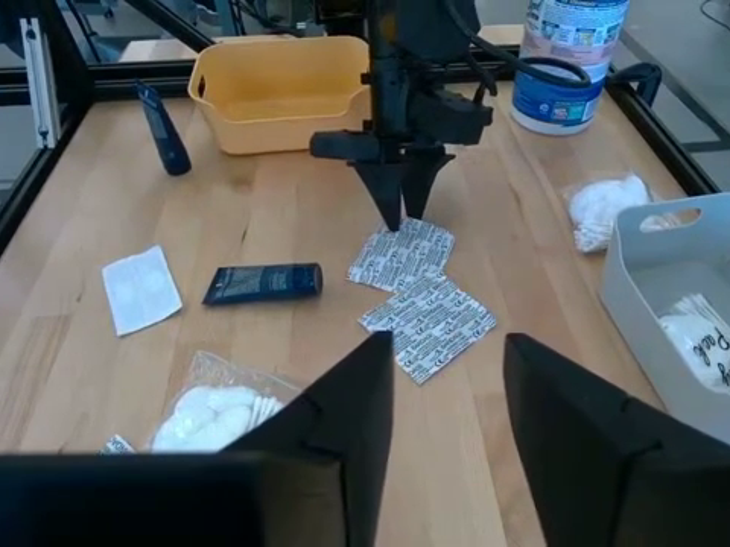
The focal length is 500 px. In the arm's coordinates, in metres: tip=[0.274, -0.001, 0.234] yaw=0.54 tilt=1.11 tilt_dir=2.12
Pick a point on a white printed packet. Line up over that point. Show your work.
White printed packet: pixel (435, 319)
Spot straight below the gripper: below the picture
Error right in the picture ≈ 0.010 m
Error up in the picture ≈ 0.200 m
Picture right, in the arm's axes = (cos(yaw), sin(yaw)) = (cos(0.54), sin(0.54)) = (0.858, 0.514)
Picture up, in the arm's axes = (-sin(yaw), cos(yaw)) = (-0.514, 0.858)
Move = error right × picture right + error up × picture up = 0.010 × (0.858, 0.514) + 0.200 × (-0.514, 0.858) = (-0.094, 0.177) m
Goal = tip + move = (0.274, -0.001) + (-0.094, 0.177) = (0.180, 0.176) m
Distance to move = √((-0.094)² + 0.177²) = 0.200 m
Lined up before moving (within 0.02 m)? 0.200 ≥ 0.02, so no
